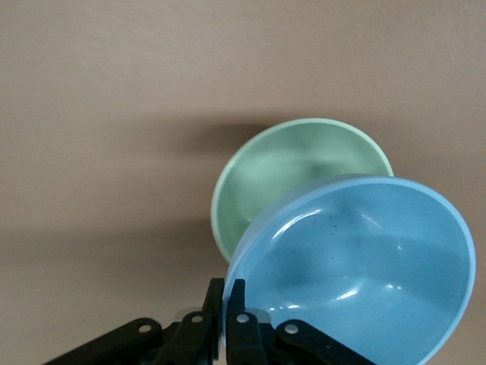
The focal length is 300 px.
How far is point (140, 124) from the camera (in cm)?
23.5
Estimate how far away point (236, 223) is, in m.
0.24
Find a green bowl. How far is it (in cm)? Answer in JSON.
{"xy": [299, 151], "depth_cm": 23.5}
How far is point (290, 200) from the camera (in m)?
0.14
